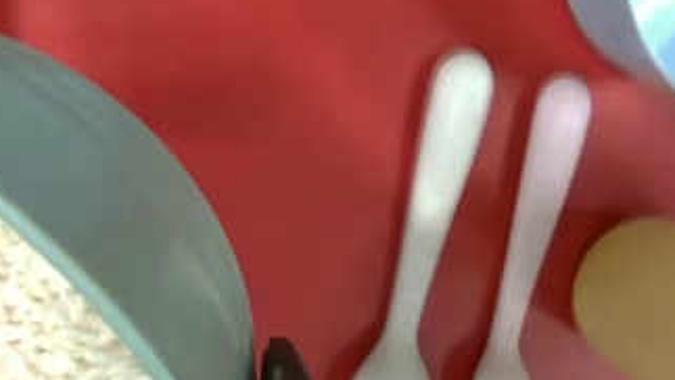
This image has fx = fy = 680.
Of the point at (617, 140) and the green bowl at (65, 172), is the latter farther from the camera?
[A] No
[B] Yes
A

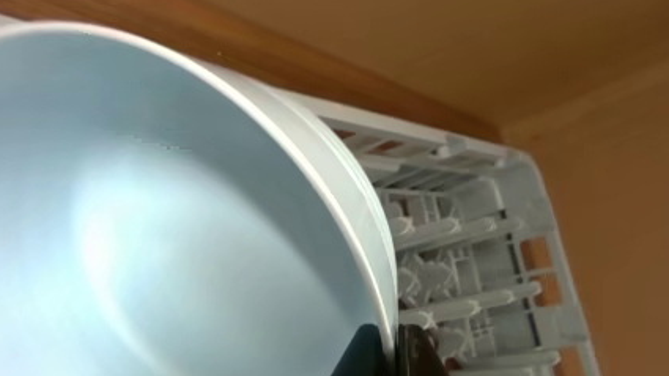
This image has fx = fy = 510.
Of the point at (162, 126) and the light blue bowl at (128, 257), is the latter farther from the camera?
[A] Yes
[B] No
A

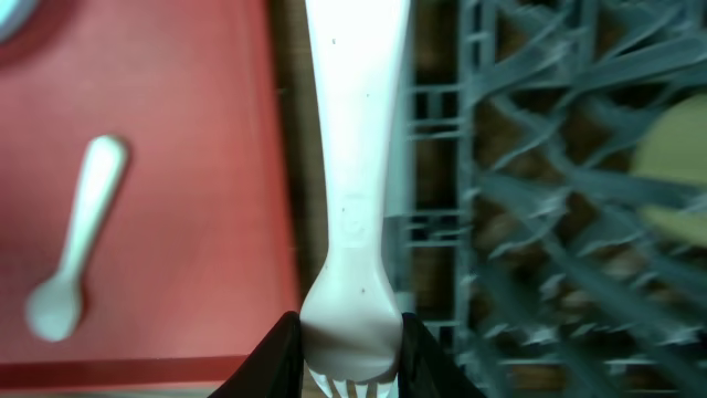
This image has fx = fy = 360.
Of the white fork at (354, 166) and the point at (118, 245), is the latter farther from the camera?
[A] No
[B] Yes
B

